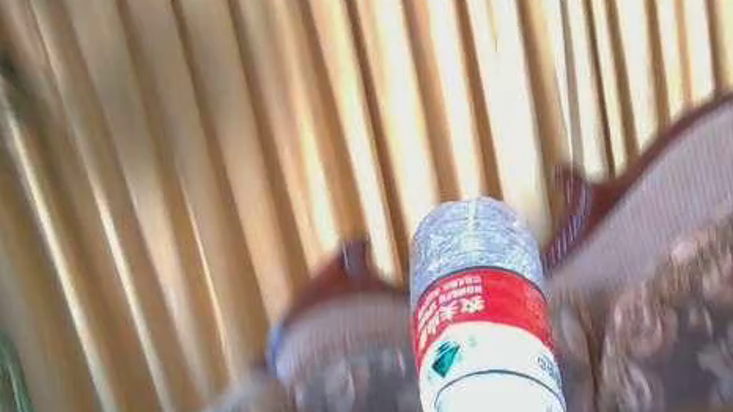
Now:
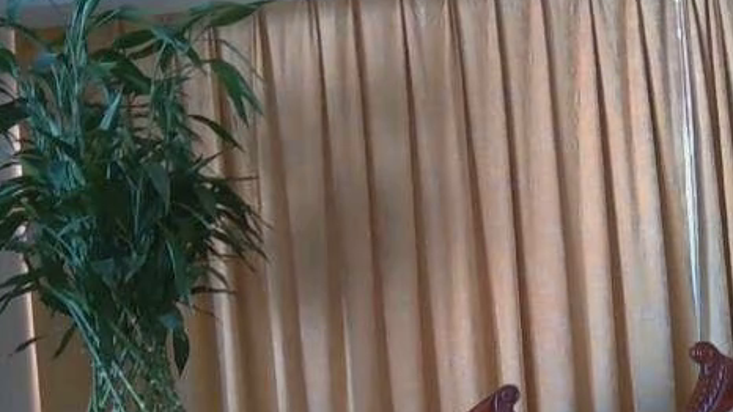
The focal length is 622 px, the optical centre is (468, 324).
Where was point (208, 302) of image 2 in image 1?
[16, 187]
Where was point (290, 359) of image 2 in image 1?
[128, 238]
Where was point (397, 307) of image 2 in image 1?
[239, 165]
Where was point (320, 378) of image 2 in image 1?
[168, 255]
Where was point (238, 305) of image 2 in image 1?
[52, 184]
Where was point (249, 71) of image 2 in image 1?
out of view
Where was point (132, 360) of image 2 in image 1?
out of view
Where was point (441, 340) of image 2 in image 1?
[295, 196]
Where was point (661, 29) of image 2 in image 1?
out of view
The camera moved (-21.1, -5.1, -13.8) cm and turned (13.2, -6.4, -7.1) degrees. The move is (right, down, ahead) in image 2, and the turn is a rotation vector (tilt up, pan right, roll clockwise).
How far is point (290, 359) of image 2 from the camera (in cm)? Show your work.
In image 1: (128, 238)
Lens distortion: small
With the camera's turn undone = (128, 238) rotated by (-13.2, 6.4, 7.1) degrees = (220, 348)
Parallax in x = 220 - 290 = -70 px
Pixels from centre = 220 - 468 = -248 px
Depth = (focal length * move right - pixels from centre * move ahead) / parallax = (622 * (-21.1) - (-248) * (-13.8)) / (-70) = (-13124.2 - 3422.4) / (-70) = -16546.6 / (-70) = 236.4 cm
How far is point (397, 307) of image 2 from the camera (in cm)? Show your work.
In image 1: (239, 165)
Lens distortion: small
With the camera's turn undone = (239, 165) rotated by (-13.2, 6.4, 7.1) degrees = (333, 293)
Parallax in x = 333 - 397 = -64 px
Pixels from centre = 333 - 468 = -135 px
Depth = (focal length * move right - pixels from centre * move ahead) / parallax = (622 * (-21.1) - (-135) * (-13.8)) / (-64) = (-13124.2 - 1863) / (-64) = -14987.2 / (-64) = 234.2 cm
